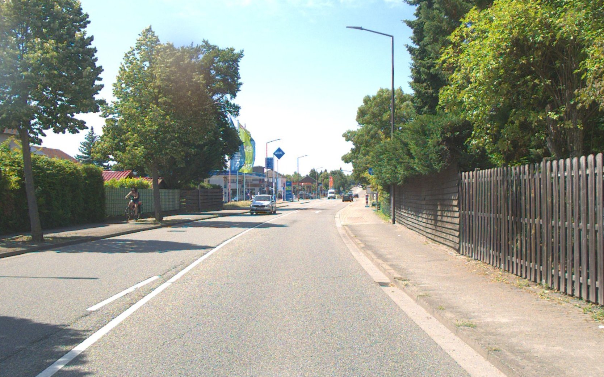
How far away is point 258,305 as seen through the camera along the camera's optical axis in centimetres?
773

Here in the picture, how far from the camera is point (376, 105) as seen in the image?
48236mm

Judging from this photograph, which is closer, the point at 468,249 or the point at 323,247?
the point at 468,249

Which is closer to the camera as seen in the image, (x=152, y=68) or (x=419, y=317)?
(x=419, y=317)

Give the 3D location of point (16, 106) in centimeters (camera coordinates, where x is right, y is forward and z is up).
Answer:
(-766, 1561, 211)

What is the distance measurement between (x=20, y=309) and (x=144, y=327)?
1.98 m

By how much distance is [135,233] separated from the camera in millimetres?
21337

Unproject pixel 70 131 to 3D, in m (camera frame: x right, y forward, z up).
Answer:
(-7.25, 18.25, 1.71)

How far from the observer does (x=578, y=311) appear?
23.0 ft

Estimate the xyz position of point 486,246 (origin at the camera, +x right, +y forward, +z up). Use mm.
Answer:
(3754, 11961, -1127)

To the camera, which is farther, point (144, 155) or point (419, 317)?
point (144, 155)

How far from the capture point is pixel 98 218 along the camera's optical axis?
28.4 m

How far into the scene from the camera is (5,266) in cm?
1138

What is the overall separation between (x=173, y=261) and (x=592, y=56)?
8.82 m

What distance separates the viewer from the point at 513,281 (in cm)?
941

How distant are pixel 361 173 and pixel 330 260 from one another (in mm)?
35781

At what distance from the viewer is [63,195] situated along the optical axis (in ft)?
79.8

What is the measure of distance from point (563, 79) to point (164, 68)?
20.9m

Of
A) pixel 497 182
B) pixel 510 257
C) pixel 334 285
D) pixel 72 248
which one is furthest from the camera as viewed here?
pixel 72 248

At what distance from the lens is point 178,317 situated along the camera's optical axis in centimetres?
697

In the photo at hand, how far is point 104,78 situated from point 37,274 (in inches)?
323

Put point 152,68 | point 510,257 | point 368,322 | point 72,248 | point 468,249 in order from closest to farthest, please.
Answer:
point 368,322 < point 510,257 < point 468,249 < point 72,248 < point 152,68

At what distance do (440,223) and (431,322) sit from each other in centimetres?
967
